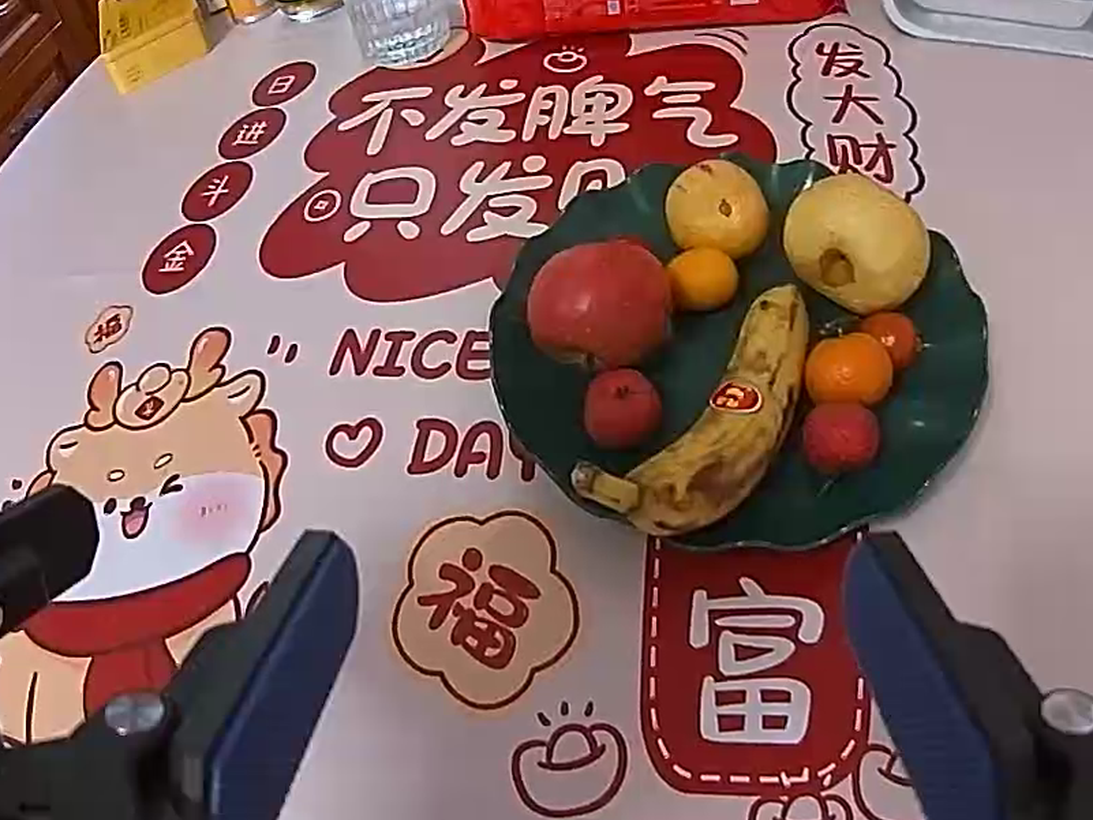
Q: Test: the large red apple seen at (599, 303) width greater than 3 centimetres? Write 1 for yes and 0 for no.
A: 1
Q: How far is the green plate from me, looking through this camera? [cm]
A: About 33.3 centimetres.
Q: Do you think the large red apple seen at (599, 303) or the banana is closer to the camera?
A: The banana.
